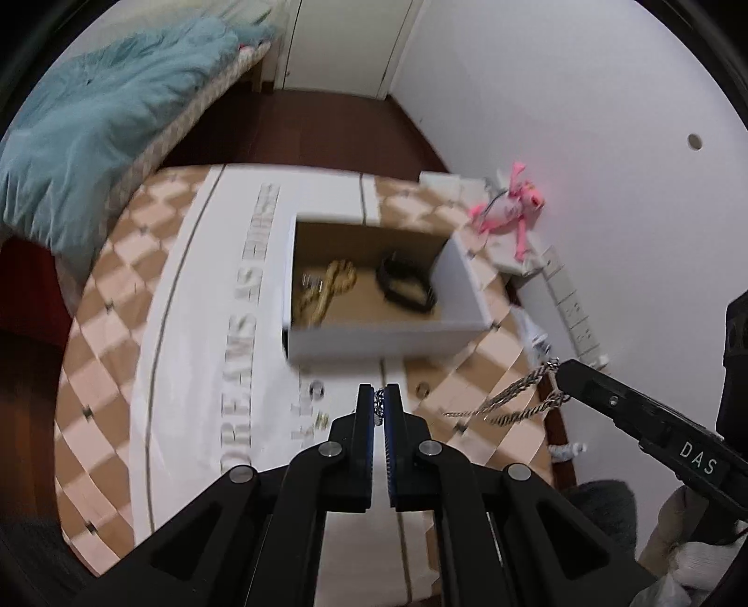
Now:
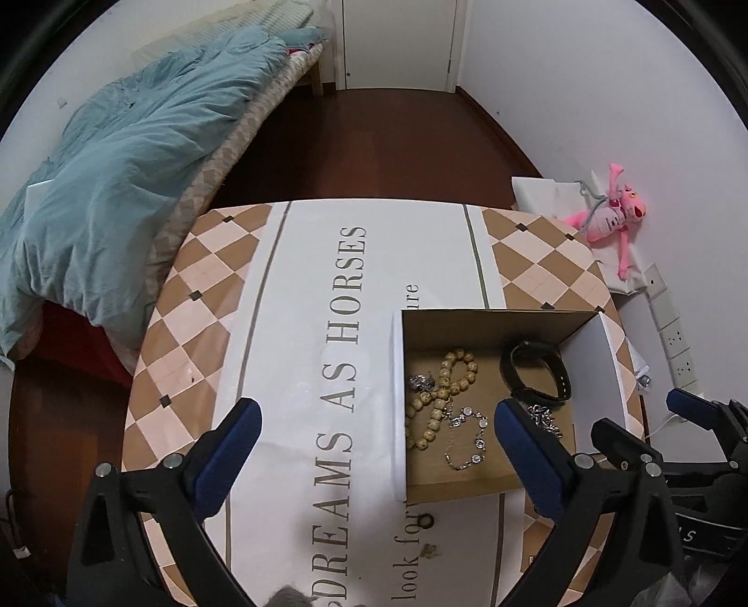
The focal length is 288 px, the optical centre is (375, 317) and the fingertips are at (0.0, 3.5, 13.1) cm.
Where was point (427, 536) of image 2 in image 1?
[319, 405]
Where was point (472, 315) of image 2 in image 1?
[352, 229]
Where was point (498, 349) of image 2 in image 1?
[375, 265]
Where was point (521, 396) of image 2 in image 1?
[393, 299]
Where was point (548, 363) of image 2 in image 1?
[418, 280]
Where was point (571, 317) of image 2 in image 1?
[433, 240]
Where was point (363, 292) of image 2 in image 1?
[273, 227]
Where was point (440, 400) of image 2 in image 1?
[324, 295]
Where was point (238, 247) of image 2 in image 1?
[180, 195]
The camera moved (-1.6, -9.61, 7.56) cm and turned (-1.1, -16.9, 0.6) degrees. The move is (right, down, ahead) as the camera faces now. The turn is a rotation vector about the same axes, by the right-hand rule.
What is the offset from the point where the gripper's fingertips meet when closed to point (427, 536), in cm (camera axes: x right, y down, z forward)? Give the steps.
In image 1: (319, 405)
Lens distortion: too large to triangulate
Depth ≈ 17.1 cm
Right of the camera ≈ 4.0 cm
Down from the camera ≈ 16.9 cm
Offset = (right, down, depth) - fingertips = (4.0, 16.9, 17.1) - (0.0, 3.5, 13.1) = (4.0, 13.4, 4.0) cm
Between the fingers? no
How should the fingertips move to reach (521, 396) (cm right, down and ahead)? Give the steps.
In image 1: (393, 299)
Lens distortion: too large to triangulate
Depth ≈ 21.4 cm
Right of the camera ≈ 12.4 cm
Down from the camera ≈ 6.7 cm
Offset = (right, down, depth) - fingertips = (12.4, 6.7, 21.4) - (0.0, 3.5, 13.1) = (12.4, 3.2, 8.3) cm
Between the fingers? no
